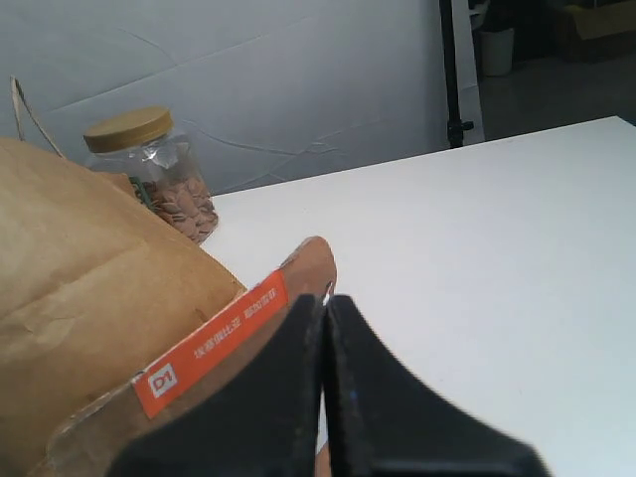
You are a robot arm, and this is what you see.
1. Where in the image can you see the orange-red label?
<214, 343>
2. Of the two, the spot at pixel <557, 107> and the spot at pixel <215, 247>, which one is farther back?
the spot at pixel <557, 107>
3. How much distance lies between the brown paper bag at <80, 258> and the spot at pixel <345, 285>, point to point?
24.6 centimeters
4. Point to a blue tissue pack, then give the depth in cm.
I don't see the blue tissue pack anywhere in the frame.
